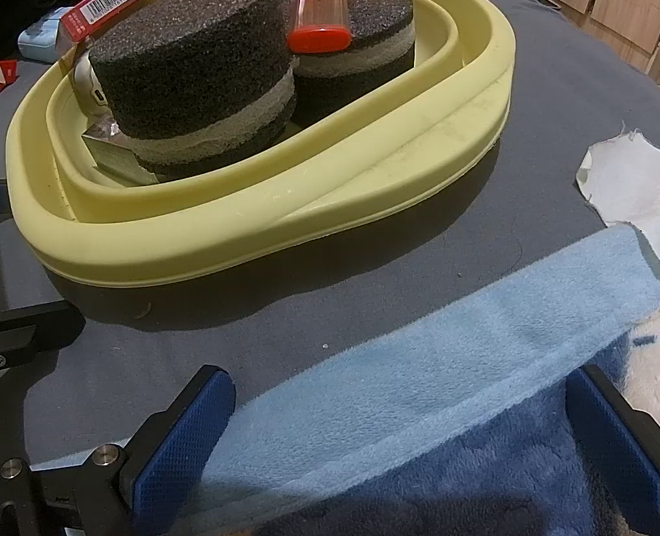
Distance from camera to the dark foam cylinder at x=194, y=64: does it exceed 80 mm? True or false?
True
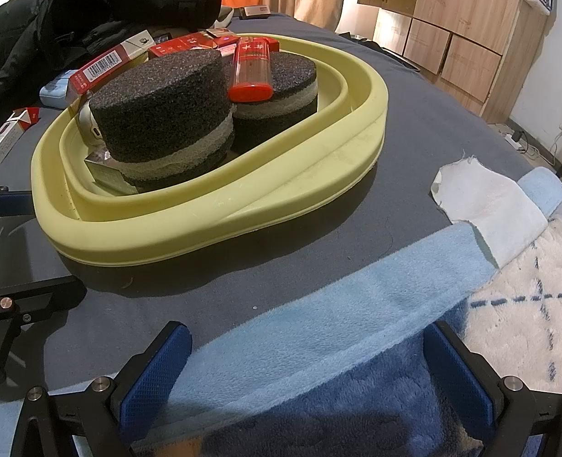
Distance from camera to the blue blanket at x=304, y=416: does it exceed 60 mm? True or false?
True
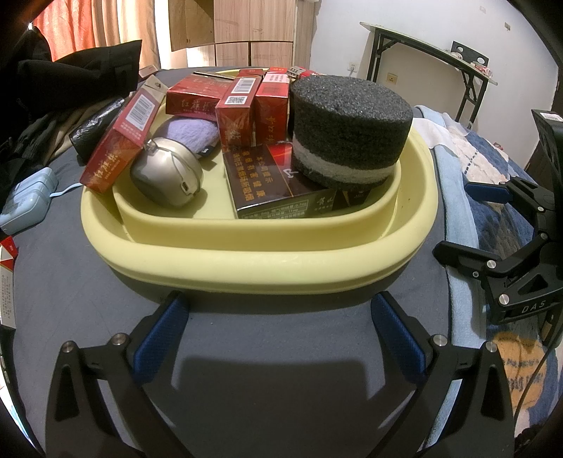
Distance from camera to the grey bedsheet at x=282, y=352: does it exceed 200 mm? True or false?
False
